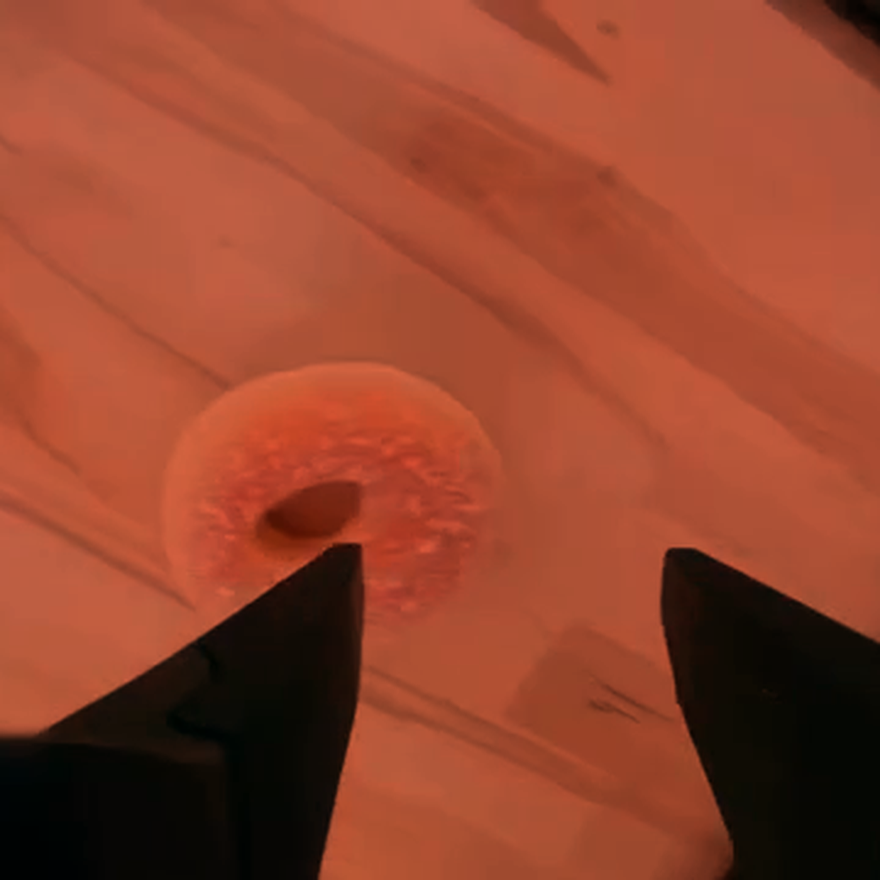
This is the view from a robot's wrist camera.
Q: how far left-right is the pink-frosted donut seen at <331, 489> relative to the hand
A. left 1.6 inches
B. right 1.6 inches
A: A
